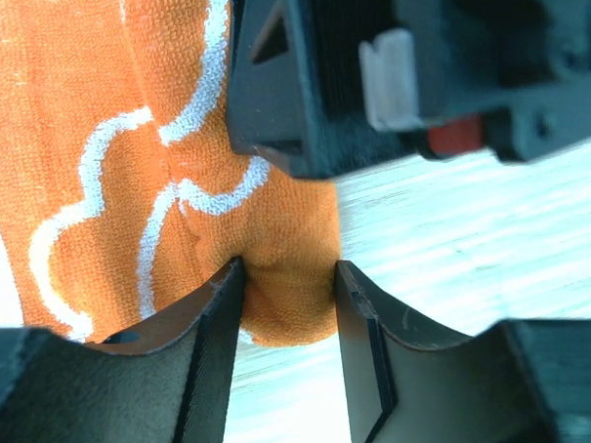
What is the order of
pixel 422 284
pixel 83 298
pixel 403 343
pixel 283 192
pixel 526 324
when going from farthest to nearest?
pixel 422 284 → pixel 83 298 → pixel 283 192 → pixel 403 343 → pixel 526 324

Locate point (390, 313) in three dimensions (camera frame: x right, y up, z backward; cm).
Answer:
(2.3, -2.2, -9.2)

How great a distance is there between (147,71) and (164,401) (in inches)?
3.72

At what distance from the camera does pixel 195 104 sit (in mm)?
118

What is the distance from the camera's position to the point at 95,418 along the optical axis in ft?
0.150

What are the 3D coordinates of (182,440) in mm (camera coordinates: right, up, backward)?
(-22, -43, -74)

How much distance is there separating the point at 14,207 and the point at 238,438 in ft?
0.446

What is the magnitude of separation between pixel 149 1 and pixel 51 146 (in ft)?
0.234

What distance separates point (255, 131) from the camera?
99mm

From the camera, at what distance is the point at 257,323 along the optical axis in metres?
0.150

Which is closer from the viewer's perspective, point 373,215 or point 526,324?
point 526,324

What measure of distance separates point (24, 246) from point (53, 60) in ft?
0.230

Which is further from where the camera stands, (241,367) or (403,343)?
(241,367)

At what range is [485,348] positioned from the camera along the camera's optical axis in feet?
0.134

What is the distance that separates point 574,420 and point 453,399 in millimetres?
21

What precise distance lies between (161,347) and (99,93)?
11.7 cm

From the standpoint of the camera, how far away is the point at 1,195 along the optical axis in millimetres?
144

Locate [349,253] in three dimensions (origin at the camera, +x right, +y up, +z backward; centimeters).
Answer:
(2.4, -1.4, -16.8)

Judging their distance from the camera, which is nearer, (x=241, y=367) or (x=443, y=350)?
(x=443, y=350)

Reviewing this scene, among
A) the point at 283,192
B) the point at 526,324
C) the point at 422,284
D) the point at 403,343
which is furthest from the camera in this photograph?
the point at 422,284

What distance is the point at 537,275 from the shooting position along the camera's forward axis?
18.3 centimetres

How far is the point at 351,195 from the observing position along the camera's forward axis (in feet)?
0.540

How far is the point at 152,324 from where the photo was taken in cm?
8.5
